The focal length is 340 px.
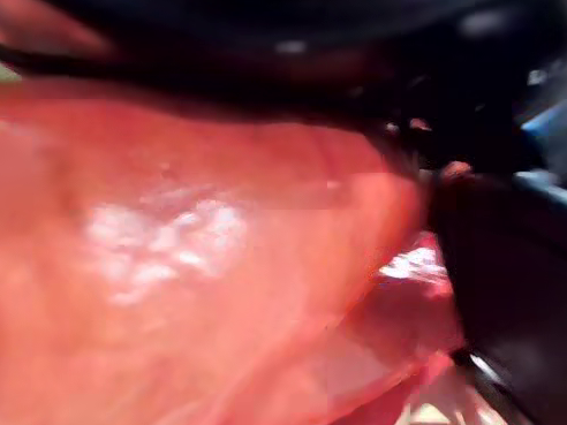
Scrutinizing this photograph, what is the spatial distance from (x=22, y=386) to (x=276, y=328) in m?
0.036

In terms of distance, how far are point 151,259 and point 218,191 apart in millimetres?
15

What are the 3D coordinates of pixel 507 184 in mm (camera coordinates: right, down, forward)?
(41, -5, 65)

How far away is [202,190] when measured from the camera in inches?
2.11

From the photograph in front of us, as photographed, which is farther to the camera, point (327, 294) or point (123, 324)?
point (327, 294)

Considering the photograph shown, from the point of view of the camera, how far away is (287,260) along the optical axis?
58mm

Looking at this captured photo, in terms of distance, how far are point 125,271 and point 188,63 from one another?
0.032m

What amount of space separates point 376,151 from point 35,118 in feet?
0.191

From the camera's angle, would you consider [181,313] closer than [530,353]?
Yes

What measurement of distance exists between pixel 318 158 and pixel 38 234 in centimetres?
4.4

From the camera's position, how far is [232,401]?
6.1cm

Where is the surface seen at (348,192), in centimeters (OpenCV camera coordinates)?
(1.2, -0.4, 6.5)

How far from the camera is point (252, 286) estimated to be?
5.5 cm

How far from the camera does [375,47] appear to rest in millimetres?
51

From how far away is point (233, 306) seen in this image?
0.174ft

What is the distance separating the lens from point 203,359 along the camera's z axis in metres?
0.052

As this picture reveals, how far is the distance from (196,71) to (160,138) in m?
0.012

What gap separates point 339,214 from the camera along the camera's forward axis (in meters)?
0.064

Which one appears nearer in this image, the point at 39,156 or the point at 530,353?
the point at 39,156

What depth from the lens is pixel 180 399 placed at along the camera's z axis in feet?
0.166

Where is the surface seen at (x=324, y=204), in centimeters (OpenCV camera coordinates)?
(0.7, -0.1, 6.1)
